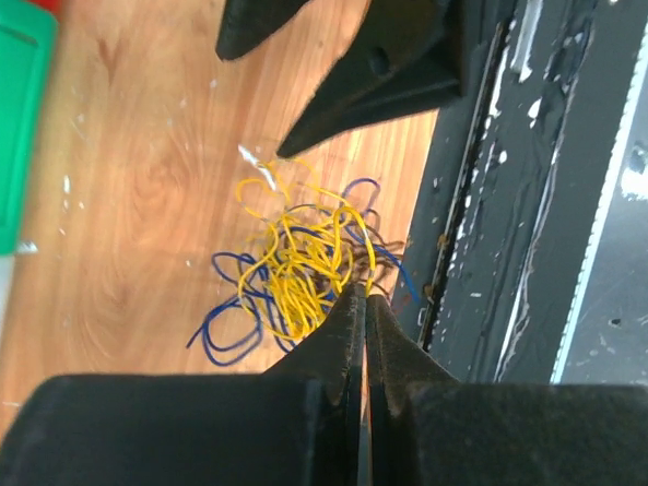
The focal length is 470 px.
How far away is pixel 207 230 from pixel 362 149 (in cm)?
11.3

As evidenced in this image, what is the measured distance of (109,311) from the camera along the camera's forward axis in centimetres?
29.4

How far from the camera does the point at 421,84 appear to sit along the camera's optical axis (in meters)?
0.17

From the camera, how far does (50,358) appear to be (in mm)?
291

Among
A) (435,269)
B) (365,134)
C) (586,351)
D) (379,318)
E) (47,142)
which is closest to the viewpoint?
(379,318)

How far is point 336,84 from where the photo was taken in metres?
0.16

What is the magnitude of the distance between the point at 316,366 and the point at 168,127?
0.24m

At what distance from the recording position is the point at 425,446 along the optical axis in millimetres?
32

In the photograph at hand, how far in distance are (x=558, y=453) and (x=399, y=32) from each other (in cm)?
11.7

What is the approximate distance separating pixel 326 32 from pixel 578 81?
0.20 meters

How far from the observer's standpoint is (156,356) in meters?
0.30

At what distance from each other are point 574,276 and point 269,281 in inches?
9.63

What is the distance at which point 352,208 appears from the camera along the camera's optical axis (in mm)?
317

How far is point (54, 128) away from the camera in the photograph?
0.894 ft

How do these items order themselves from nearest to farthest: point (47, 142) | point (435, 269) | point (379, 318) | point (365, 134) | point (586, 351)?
point (379, 318)
point (47, 142)
point (365, 134)
point (435, 269)
point (586, 351)

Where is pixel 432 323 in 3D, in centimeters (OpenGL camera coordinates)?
(8.2, -6.1, -35.1)

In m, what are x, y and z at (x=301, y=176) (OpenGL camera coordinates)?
(-0.014, 0.043, -0.307)

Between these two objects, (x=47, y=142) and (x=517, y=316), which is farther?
(x=517, y=316)

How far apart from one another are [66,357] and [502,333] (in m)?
0.30

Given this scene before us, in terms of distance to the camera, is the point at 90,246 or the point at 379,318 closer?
the point at 379,318

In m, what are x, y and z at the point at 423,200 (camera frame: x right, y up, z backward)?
(0.073, 0.031, -0.338)

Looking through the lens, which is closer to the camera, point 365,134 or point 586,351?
point 365,134

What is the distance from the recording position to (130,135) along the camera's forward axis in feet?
0.92
